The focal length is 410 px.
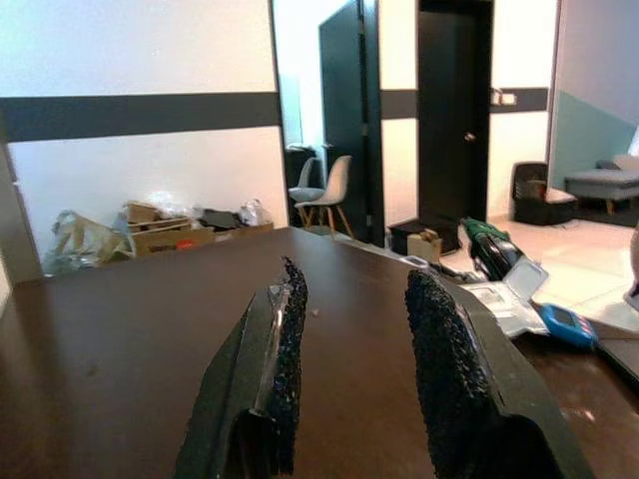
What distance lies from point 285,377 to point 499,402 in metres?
0.037

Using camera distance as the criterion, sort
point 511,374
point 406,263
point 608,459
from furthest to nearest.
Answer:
point 406,263, point 608,459, point 511,374

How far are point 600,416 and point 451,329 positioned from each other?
0.346 metres

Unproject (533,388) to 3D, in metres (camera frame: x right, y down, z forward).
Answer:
(0.037, 0.027, 0.070)

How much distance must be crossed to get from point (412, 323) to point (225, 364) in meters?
0.052

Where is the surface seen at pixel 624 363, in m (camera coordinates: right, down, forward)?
(0.291, 0.122, 0.384)

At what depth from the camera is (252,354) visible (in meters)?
0.077

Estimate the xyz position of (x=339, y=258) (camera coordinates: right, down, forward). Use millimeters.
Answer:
(39, 47, 815)

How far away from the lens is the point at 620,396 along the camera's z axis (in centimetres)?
35.2

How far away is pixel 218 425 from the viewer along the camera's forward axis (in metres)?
0.066

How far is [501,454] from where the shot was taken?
68 millimetres

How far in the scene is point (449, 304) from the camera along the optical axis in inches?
3.50

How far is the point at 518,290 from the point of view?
1.613 feet

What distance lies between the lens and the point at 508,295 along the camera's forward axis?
1.607 ft

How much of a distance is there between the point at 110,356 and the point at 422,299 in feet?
1.682

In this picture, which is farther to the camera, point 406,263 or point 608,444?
point 406,263

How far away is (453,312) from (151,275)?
84.4cm

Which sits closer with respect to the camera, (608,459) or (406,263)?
(608,459)

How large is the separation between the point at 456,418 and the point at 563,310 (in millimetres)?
464

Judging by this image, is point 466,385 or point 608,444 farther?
point 608,444

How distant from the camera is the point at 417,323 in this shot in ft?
0.335

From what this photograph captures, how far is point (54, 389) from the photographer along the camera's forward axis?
1.438 ft

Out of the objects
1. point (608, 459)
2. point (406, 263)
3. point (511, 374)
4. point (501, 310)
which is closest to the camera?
point (511, 374)
